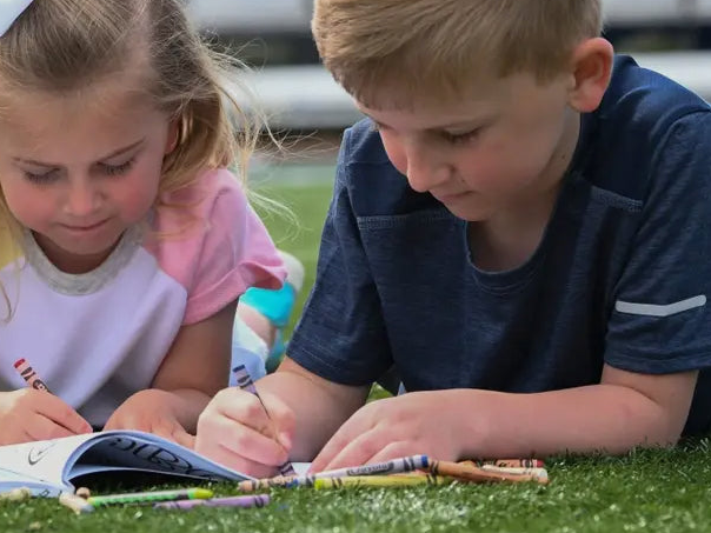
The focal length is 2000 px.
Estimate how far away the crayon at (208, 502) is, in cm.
220.1
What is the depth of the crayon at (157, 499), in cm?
222.3
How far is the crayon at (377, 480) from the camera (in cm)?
231.8
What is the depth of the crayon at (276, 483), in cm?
234.4
